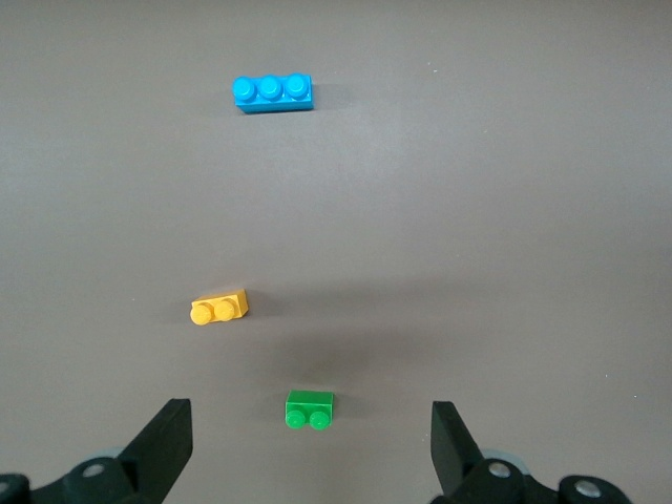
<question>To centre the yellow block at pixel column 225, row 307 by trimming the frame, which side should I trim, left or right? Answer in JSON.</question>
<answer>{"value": "right"}</answer>
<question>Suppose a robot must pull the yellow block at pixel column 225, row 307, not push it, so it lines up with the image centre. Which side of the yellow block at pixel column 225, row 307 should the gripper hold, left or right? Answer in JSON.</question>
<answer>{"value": "right"}</answer>
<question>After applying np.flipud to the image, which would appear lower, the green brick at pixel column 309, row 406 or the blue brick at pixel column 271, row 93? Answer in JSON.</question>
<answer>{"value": "the blue brick"}</answer>
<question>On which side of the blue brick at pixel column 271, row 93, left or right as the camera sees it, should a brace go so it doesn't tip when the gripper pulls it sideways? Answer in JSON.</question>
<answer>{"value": "right"}</answer>
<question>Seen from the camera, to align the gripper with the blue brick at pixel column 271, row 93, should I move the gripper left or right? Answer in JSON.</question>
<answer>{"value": "left"}</answer>
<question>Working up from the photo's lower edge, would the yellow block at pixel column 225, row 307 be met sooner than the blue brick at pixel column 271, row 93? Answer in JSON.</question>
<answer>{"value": "yes"}</answer>
